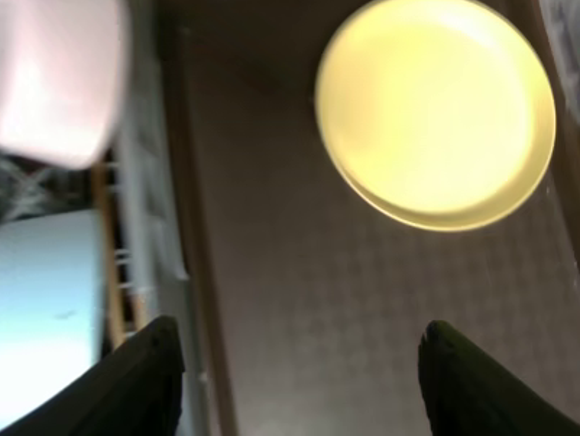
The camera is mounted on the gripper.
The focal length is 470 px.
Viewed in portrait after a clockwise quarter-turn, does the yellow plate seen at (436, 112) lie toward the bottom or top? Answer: Bottom
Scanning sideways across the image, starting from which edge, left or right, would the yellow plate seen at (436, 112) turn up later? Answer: Left
